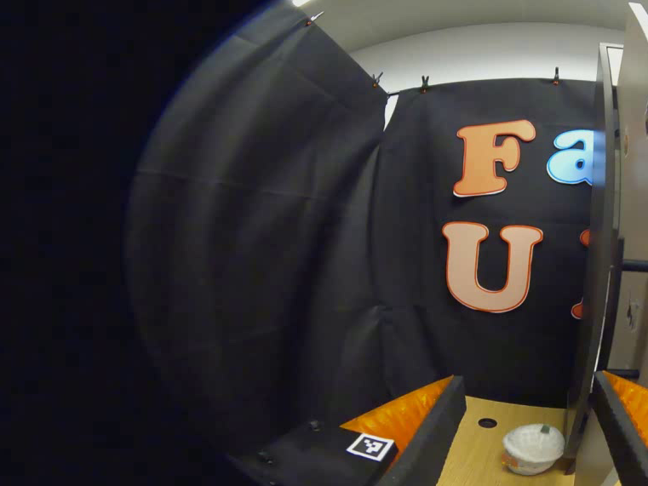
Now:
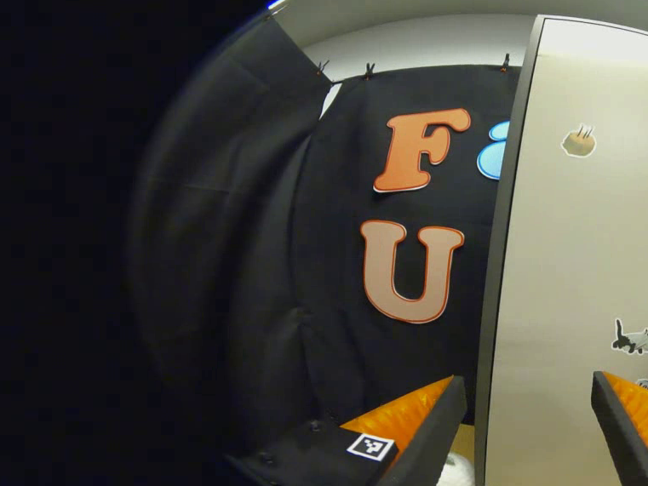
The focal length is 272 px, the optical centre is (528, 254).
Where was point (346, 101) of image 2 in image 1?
[408, 112]
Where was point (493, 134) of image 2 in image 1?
[558, 143]
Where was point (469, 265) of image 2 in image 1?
[547, 258]
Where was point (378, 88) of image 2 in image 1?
[438, 100]
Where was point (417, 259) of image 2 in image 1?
[500, 254]
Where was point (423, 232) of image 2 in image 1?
[505, 231]
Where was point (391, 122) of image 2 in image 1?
[460, 132]
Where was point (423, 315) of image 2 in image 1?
[505, 304]
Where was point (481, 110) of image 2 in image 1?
[543, 121]
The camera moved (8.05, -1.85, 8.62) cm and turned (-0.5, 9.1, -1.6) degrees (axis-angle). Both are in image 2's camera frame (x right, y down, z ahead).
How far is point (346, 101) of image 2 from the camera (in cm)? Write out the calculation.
Same point in image 1: (408, 112)
Lens distortion: too large to triangulate
Depth ≈ 65.1 cm
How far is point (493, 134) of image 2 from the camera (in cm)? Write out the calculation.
Same point in image 1: (558, 143)
Lens distortion: too large to triangulate
Depth ≈ 69.6 cm
